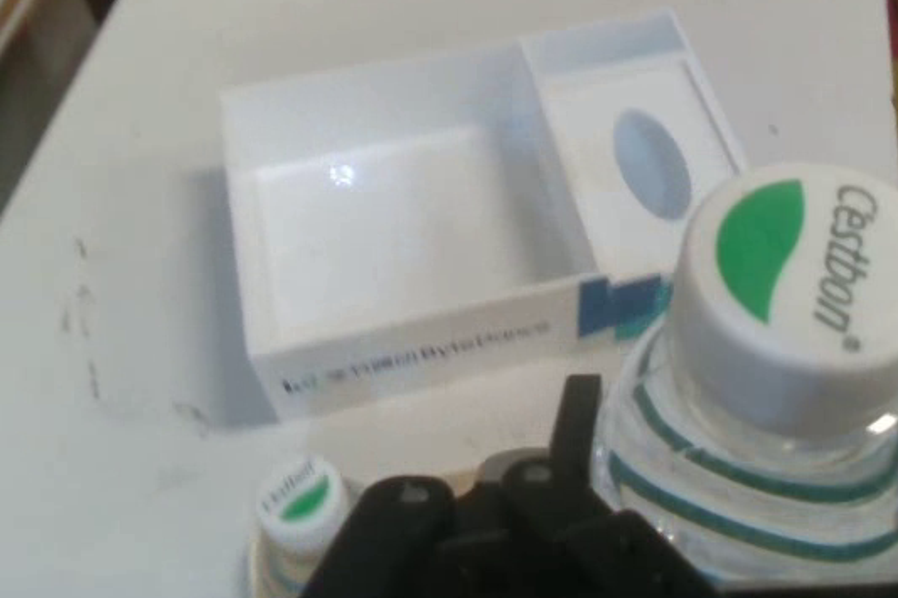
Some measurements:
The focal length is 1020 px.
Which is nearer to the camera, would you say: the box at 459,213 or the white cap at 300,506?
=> white cap
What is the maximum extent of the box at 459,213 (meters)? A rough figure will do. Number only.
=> 0.30
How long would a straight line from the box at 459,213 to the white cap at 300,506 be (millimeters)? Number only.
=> 334
